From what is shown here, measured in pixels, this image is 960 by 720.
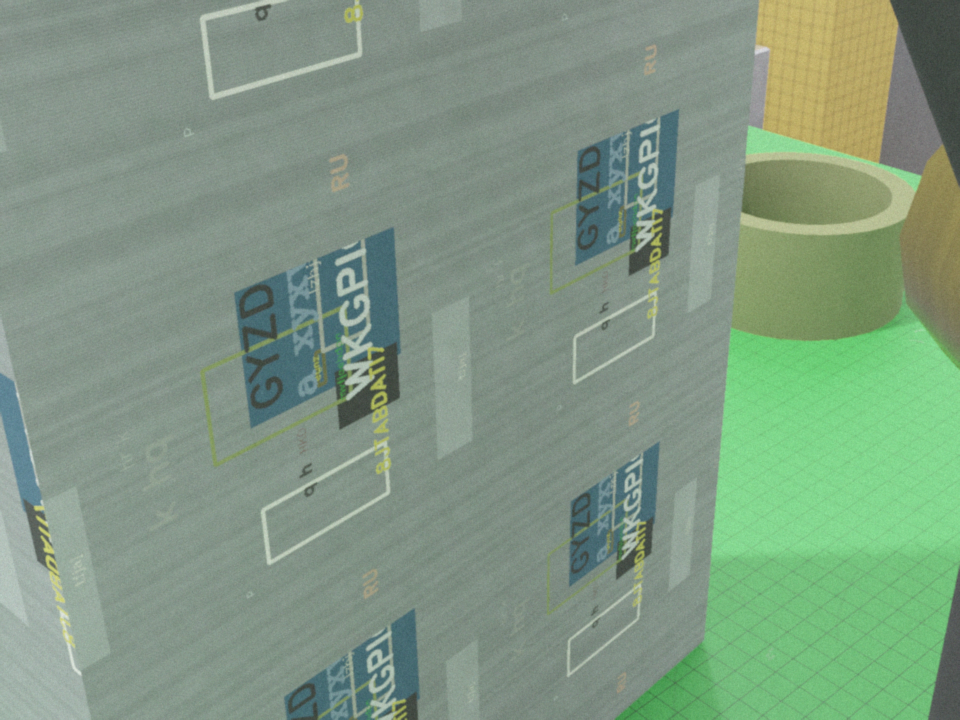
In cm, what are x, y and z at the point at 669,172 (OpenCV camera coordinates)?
(4.1, -4.1, 28.1)

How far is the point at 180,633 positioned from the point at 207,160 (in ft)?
0.27

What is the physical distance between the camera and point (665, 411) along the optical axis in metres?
0.31

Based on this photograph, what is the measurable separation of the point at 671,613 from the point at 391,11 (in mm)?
205

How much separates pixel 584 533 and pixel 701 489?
2.03 inches

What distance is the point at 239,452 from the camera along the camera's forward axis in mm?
213

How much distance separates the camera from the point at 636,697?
1.161 ft

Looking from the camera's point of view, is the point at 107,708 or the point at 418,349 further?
the point at 418,349

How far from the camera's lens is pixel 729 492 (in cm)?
44.1

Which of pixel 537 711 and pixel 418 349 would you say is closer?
pixel 418 349

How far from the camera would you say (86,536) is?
0.20 m

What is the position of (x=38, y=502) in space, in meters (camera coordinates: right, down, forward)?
(-0.065, 0.021, 0.188)

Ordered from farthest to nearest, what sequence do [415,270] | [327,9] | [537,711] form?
1. [537,711]
2. [415,270]
3. [327,9]

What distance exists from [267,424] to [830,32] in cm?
251.9

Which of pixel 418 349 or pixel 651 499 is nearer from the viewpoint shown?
pixel 418 349

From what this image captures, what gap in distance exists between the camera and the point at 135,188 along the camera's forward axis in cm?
18.1

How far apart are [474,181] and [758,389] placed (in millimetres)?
293

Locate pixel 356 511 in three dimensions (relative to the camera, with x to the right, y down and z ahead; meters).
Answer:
(-0.023, 0.028, 0.240)

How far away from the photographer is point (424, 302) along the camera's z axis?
0.23m

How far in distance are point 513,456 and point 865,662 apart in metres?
0.15

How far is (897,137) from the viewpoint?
310.5 centimetres

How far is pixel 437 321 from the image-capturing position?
0.24 m

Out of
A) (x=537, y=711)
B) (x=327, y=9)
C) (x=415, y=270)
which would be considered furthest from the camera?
(x=537, y=711)
